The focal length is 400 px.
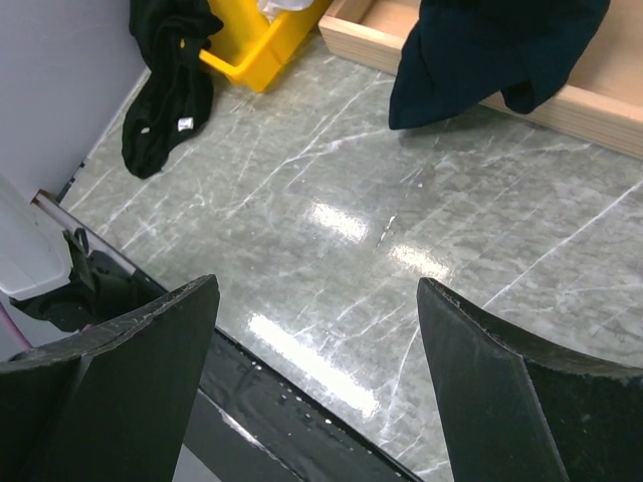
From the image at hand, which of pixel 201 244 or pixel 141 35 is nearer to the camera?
pixel 201 244

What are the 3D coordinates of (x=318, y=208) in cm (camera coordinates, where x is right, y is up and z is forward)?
(-1.2, 3.6, 47.0)

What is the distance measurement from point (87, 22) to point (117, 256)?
1.212 feet

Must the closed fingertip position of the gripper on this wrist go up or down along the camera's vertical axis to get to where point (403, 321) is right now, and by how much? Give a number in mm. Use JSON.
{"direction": "down", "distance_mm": 66}

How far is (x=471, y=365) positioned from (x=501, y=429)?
0.058 ft

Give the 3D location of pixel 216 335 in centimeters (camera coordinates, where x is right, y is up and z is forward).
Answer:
(-13.3, -11.5, 46.5)

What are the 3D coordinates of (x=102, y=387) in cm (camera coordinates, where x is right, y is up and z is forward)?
(-4.4, -2.9, 7.6)

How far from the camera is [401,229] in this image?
429mm

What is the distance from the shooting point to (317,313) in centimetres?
43.3

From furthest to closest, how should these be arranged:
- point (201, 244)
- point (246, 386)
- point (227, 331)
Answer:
point (201, 244) → point (227, 331) → point (246, 386)

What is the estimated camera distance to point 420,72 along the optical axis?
396 millimetres

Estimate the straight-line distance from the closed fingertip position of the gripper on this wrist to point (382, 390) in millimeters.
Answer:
278

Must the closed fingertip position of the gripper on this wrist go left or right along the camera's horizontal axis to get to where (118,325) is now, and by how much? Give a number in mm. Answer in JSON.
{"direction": "left", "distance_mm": 46}

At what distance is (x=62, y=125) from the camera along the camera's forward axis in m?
0.636

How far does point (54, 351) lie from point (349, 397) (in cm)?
35.5

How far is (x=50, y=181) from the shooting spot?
0.659 meters

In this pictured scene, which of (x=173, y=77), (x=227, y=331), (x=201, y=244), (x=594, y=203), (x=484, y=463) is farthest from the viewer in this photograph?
(x=173, y=77)

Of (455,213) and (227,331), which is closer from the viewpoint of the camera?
(455,213)

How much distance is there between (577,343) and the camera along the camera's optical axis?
34.5 centimetres

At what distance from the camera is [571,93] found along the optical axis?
0.358 m

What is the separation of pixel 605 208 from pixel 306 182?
1.029 ft

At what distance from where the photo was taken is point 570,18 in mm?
339

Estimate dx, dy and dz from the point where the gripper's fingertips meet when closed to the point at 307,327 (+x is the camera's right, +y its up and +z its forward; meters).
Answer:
(-0.018, -0.079, 0.283)

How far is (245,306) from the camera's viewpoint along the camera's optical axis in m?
0.465

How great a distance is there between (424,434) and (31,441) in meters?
0.364

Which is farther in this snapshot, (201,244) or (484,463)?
(201,244)

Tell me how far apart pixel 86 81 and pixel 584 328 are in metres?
0.763
